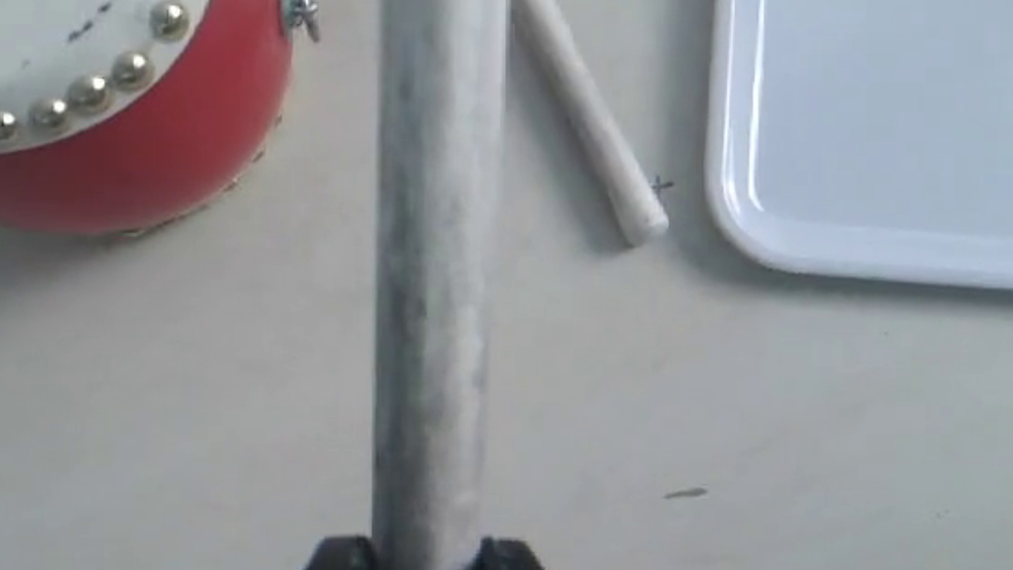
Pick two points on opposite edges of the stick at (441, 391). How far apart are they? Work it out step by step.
Actual size ~ 1.3 cm
Endpoints: (376, 390), (484, 392)
Apparent size = sqrt((484 - 376)**2 + (392 - 390)**2) = 108 px
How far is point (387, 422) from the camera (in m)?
0.107
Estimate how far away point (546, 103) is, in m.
0.313
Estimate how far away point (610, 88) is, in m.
0.313
